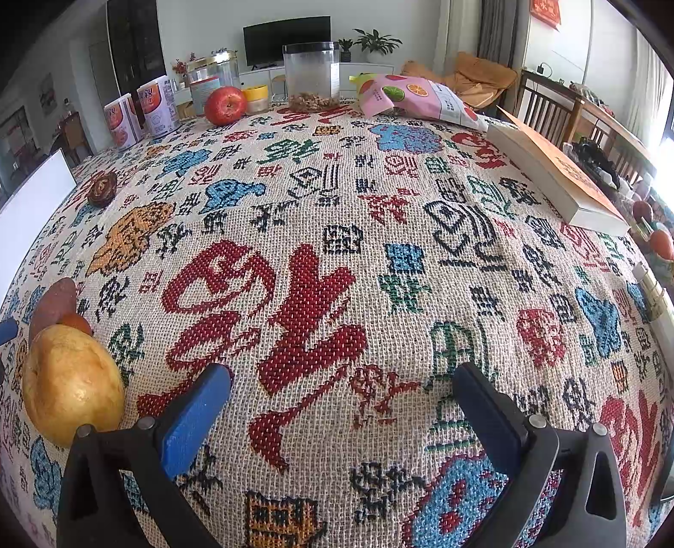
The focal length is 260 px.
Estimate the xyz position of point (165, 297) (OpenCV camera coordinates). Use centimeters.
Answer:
(-10.4, 1.3, 13.5)

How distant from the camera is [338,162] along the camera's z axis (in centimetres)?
22.3

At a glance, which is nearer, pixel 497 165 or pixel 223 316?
pixel 223 316

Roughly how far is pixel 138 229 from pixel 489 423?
0.885 ft

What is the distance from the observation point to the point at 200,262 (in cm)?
15.2

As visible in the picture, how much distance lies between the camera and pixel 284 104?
38.9 centimetres

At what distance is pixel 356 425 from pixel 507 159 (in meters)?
0.332

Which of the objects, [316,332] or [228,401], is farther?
[316,332]

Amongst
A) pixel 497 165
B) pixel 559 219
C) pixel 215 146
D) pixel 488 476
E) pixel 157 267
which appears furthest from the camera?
pixel 215 146

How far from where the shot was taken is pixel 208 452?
0.083 metres

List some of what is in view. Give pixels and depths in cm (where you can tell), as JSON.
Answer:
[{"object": "pear", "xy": [73, 384]}, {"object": "red apple", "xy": [226, 106], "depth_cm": 30.6}]

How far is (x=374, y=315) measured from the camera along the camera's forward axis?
0.125 metres

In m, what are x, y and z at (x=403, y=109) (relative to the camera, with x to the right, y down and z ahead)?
(0.091, -0.232, 0.310)

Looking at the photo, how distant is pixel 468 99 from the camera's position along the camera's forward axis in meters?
1.190

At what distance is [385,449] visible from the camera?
85 millimetres

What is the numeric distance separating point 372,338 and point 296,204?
0.322 ft

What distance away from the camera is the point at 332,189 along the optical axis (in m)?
0.197

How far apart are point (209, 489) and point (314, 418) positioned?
5.8cm
